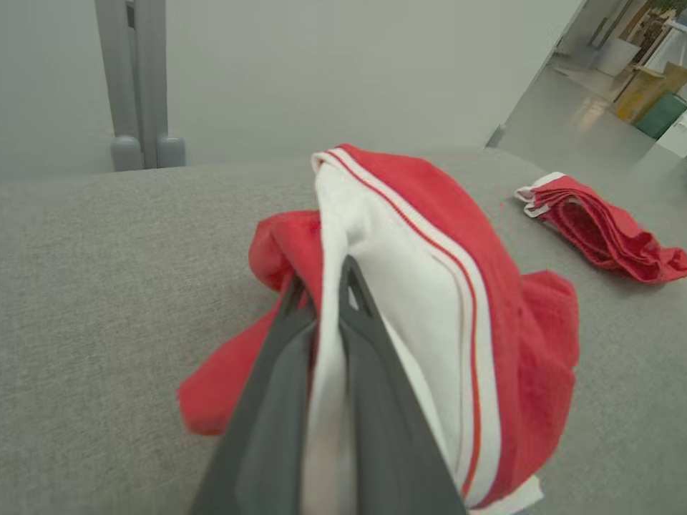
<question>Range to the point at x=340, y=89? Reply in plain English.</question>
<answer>In this image, the depth of the point at x=340, y=89 is roughly 64 centimeters.</answer>
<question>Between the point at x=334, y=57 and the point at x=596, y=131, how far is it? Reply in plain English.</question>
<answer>Taking depth into account, the point at x=596, y=131 and the point at x=334, y=57 are 253 centimeters apart.</answer>
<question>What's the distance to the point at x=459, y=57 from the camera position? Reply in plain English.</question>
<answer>Along the camera's viewing axis, the point at x=459, y=57 is 74 centimeters out.</answer>
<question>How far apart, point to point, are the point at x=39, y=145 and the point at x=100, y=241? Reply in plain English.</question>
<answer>Going straight from the point at x=39, y=145 to the point at x=100, y=241 covers 37 centimeters.</answer>
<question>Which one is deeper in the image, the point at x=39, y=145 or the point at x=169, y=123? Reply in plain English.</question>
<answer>Comparing the point at x=169, y=123 with the point at x=39, y=145, the object at greater depth is the point at x=169, y=123.</answer>
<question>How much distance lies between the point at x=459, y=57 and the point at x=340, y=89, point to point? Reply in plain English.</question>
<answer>The actual distance between the point at x=459, y=57 and the point at x=340, y=89 is close to 30 centimeters.</answer>
